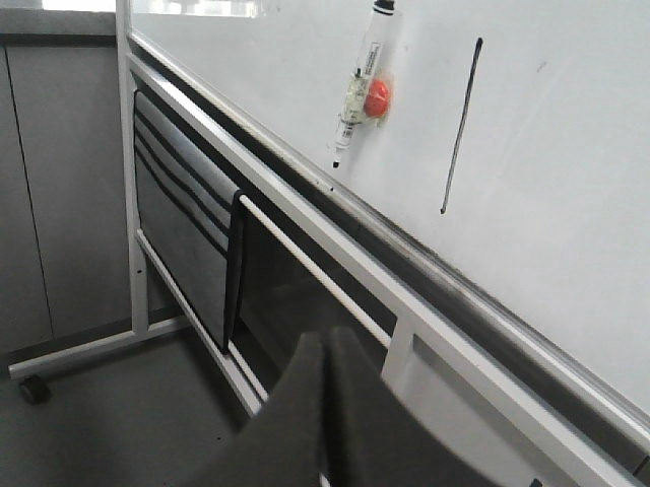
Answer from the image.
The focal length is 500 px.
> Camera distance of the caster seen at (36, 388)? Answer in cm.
It's about 119.0 centimeters away.
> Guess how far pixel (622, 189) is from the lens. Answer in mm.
It's roughly 258 millimeters from the lens.
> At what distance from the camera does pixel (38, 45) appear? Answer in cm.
Depth: 84.3 centimeters.
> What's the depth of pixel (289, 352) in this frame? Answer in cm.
About 62.6 centimeters from the camera.
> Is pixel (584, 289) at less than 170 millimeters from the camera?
no
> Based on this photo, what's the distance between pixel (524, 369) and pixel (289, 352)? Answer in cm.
About 34.7 centimeters.
